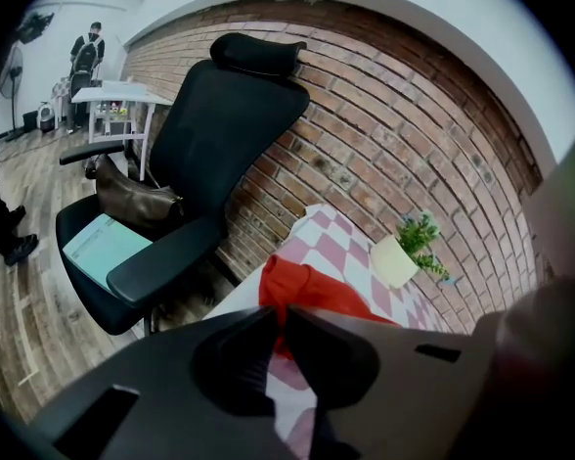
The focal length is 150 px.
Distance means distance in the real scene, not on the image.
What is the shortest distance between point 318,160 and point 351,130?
13.8 cm

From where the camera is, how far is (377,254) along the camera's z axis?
32.7 cm

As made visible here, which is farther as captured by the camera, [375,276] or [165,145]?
[165,145]

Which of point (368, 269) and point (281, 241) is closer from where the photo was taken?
point (368, 269)

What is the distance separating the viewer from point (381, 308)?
22.3 cm

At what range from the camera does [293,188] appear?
0.522 m

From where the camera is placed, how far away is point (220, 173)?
0.407m

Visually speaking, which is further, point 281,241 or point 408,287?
point 281,241

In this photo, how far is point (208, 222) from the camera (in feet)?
1.070

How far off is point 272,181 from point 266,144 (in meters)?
0.181

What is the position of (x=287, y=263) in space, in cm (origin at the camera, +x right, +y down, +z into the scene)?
(0.0, 3.4, 14.5)

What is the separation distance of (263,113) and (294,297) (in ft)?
1.488

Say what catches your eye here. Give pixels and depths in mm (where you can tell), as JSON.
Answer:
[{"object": "black chair", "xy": [239, 111], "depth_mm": 358}, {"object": "pale teal sheet", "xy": [102, 247]}]

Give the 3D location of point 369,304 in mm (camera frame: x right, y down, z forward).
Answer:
(135, 121, 211)

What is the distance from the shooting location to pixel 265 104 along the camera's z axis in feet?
1.124

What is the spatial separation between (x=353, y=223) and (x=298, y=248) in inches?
13.16

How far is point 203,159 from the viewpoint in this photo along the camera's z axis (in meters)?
0.405

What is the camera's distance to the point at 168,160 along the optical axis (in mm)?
428
